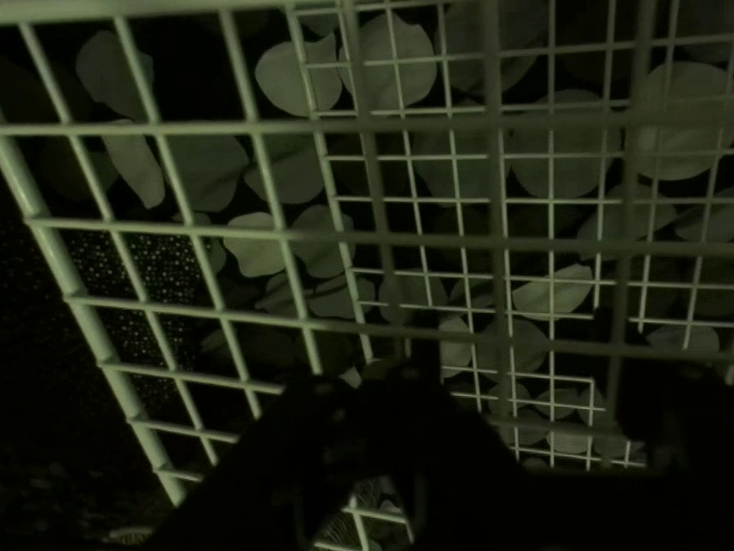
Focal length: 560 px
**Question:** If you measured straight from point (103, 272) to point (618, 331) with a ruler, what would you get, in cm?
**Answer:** 63.8 cm

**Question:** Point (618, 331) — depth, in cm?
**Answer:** 14.4 cm

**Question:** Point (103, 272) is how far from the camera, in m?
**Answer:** 0.666 m

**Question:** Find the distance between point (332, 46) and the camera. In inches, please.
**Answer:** 19.7 in

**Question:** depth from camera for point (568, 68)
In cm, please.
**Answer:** 45.4 cm

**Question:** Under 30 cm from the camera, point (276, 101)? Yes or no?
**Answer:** no

